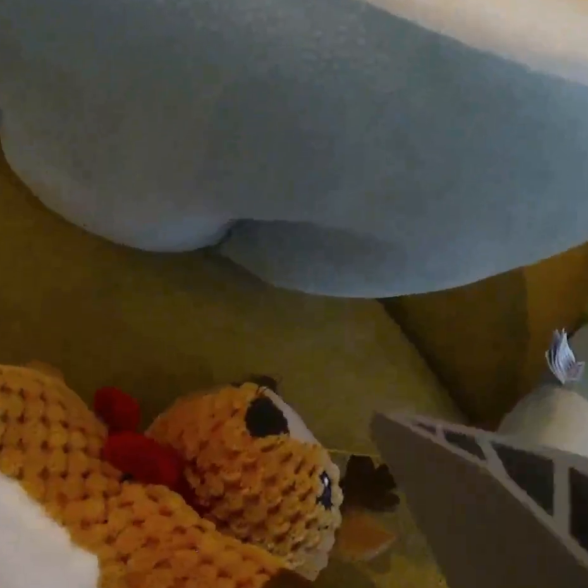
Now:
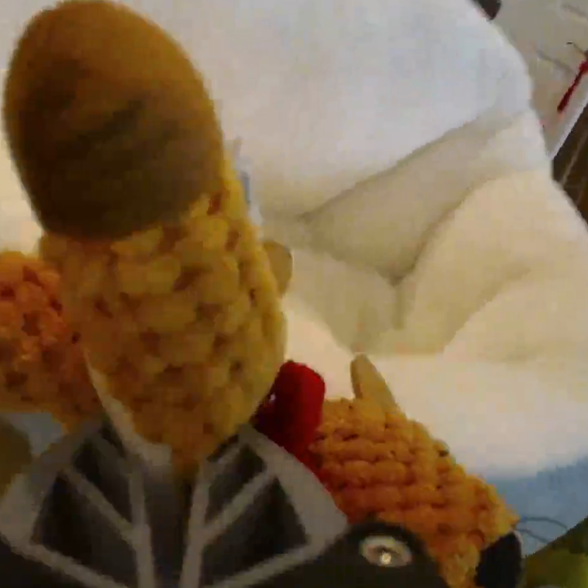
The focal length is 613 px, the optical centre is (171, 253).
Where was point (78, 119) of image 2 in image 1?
moved
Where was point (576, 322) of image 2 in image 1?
out of view
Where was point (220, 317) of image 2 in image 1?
moved
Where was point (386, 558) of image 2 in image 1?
on the gripper
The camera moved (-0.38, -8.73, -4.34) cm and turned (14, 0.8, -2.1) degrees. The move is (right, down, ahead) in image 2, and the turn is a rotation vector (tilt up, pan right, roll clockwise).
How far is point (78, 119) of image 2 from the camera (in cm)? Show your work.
In image 1: it moved, so can't triangulate
Depth ≈ 7.6 cm
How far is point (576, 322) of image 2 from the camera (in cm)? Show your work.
In image 1: out of view, so can't triangulate
Depth ≈ 33.4 cm
